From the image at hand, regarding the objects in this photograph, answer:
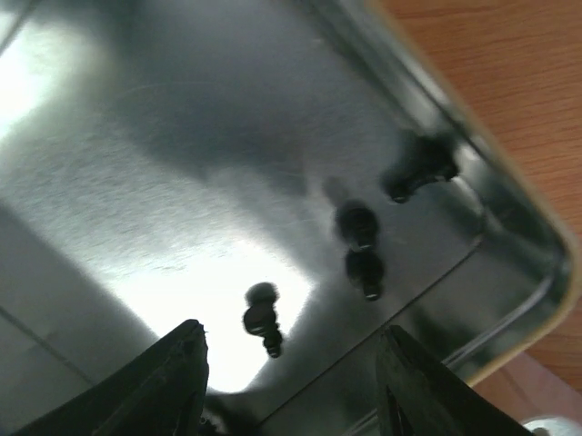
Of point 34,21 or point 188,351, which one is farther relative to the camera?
point 34,21

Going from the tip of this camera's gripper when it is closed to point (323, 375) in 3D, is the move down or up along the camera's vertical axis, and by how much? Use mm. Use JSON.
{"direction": "down", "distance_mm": 40}

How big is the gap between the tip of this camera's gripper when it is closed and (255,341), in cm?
7.0

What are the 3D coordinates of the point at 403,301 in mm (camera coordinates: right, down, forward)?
(47, 36, 150)

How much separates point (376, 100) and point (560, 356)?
0.139m

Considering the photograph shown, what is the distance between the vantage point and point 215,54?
0.427 feet

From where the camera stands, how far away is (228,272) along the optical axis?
152mm

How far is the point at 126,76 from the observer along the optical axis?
134 millimetres

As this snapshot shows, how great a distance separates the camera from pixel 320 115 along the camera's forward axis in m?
0.134

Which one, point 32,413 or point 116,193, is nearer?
point 116,193

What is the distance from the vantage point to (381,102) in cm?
13.1

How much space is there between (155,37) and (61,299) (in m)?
0.120

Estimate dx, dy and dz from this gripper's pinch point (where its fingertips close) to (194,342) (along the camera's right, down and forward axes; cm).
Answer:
(-2.3, -0.4, -1.6)

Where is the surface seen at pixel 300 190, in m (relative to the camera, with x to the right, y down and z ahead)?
(0.004, -0.010, 0.142)

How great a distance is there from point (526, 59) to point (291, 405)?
0.567 ft

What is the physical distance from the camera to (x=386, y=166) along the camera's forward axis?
0.137 meters

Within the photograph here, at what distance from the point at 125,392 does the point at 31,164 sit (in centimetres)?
12.9

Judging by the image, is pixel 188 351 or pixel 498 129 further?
pixel 498 129

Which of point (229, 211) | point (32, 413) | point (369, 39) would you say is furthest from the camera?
point (32, 413)

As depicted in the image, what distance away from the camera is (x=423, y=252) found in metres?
0.144

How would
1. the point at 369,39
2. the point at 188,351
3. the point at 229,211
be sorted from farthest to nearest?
the point at 229,211, the point at 369,39, the point at 188,351

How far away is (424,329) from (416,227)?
0.043m

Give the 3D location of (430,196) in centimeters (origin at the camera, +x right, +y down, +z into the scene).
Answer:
(5.4, -0.8, 13.7)

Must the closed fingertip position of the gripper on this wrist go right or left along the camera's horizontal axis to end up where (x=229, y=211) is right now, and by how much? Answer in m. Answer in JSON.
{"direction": "left", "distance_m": 0.026}

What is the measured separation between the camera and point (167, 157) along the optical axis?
0.141 metres

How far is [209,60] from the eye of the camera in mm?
131
